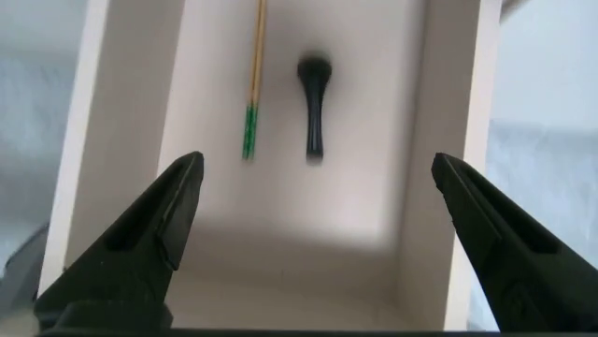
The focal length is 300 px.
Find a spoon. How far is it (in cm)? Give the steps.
Pixel: (313, 108)
Endpoints: (306, 149), (315, 56)
Size in pixels = √((315 - 306)² + (149 - 56)²) = 93 px
Actual size ≈ 12.4 cm
Depth = focal length · actual size / size in pixels = 300 · 12.4 / 93 = 40.0 cm
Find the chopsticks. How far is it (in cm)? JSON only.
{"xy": [254, 80], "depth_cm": 41.2}
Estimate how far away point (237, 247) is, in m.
0.410
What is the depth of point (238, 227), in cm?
41.1
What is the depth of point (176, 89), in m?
0.415
